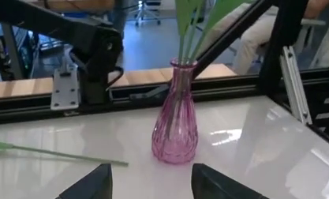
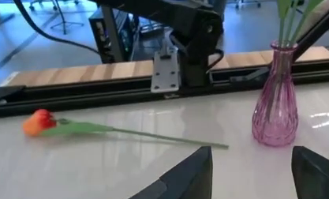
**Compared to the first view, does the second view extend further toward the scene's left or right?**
left

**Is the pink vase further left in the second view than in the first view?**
no

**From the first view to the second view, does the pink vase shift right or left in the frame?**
right

